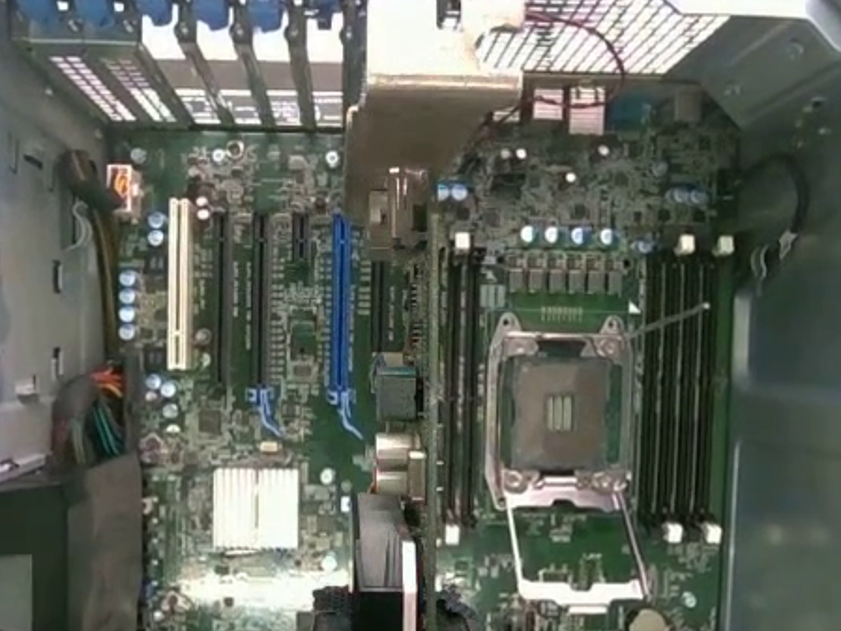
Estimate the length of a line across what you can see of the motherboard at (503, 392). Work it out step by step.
Actual size ≈ 30.5 cm
Edge pixels: (141, 392), (725, 392)
Size in pixels = 725 − 141 = 584 px
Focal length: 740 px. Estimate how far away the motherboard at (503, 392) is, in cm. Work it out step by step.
Depth = focal length × actual size ÷ size in pixels = 740 × 30.5 ÷ 584 = 38.6 cm
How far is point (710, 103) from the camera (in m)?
0.367
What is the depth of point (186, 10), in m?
0.266
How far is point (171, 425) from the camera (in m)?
0.385
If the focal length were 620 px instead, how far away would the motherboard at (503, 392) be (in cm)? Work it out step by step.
Depth = focal length × actual size ÷ size in pixels = 620 × 30.5 ÷ 584 = 32.4 cm
